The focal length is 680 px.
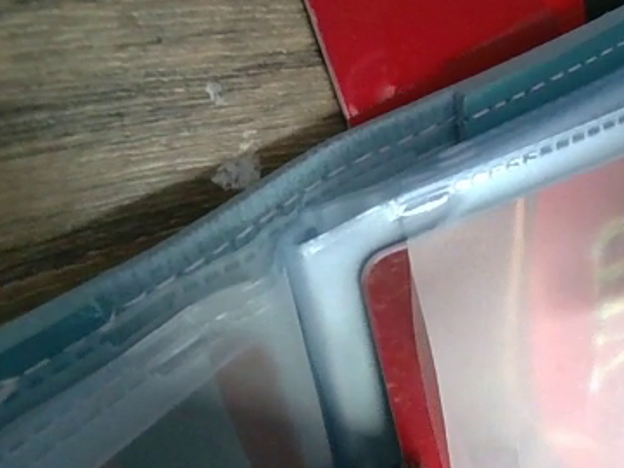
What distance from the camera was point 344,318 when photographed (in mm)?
73

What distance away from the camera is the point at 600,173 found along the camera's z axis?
2.95 inches

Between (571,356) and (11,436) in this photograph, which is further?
(571,356)

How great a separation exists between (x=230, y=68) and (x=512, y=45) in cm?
3.7

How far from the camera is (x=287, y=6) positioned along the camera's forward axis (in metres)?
0.064

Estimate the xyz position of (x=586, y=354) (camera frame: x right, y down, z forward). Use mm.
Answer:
(37, 16, 88)

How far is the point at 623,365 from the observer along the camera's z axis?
9.1 centimetres

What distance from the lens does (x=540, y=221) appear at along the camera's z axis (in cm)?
7.6

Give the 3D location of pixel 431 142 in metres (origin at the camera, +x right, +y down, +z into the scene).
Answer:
(0.013, -0.010, 0.076)

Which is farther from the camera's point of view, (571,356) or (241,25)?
(571,356)

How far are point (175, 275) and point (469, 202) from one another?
31 millimetres

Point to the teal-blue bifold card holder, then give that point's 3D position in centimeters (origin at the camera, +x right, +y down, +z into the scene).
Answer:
[82, 361], at (-2.0, 1.1, 6.1)

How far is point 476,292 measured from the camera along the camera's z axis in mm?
77

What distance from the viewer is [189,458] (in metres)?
0.070

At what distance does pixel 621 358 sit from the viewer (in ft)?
0.297

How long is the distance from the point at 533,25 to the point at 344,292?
41 millimetres
